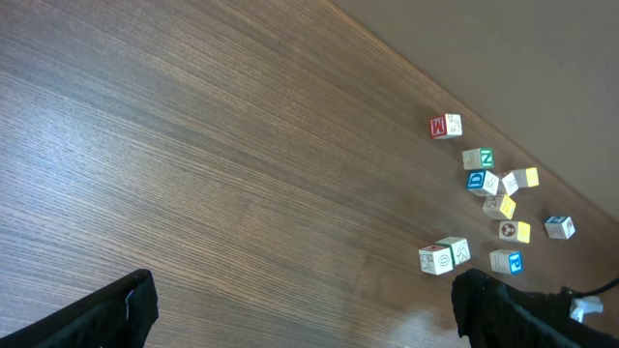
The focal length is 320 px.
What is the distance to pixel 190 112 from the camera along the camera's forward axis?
32.5 centimetres

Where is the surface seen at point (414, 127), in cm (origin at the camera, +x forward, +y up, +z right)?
(45.3, 6.9, 15.1)

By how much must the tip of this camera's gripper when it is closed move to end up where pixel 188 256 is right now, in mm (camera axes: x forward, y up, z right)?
(214, -47, -120)

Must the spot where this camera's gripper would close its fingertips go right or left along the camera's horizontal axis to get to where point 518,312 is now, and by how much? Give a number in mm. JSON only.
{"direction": "right", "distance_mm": 48}

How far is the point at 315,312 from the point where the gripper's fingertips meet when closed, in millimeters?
293

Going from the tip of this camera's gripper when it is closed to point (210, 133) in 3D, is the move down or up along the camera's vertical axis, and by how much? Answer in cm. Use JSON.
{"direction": "up", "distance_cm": 7.7}

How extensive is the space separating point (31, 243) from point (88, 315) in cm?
27.0

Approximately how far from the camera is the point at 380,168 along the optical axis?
1.379 ft

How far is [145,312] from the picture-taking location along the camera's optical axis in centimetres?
8.9

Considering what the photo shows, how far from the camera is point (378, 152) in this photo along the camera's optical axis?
0.422 meters

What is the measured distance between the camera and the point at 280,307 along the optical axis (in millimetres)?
344

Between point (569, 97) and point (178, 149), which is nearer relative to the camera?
point (178, 149)

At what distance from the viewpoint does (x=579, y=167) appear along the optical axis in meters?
0.548

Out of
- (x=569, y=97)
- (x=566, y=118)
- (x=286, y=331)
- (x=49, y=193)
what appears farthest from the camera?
(x=566, y=118)

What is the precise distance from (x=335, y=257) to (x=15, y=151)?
324 mm

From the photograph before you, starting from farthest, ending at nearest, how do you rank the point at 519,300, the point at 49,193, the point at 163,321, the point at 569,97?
the point at 569,97 > the point at 163,321 > the point at 49,193 > the point at 519,300

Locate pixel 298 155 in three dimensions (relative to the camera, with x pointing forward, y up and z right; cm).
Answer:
(37.2, 2.3, -1.4)

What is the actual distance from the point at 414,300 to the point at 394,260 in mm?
63

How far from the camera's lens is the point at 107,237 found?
0.930 ft

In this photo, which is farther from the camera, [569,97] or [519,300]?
[569,97]

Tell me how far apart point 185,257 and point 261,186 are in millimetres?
106

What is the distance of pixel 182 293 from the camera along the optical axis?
0.304m

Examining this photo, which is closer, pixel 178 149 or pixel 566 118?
pixel 178 149

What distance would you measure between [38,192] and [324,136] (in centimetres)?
28.6

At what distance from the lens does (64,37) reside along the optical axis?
0.286 metres

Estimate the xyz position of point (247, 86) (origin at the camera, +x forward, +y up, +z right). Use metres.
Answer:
(0.354, 0.100, -0.071)

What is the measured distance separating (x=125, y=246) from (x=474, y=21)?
0.447 metres
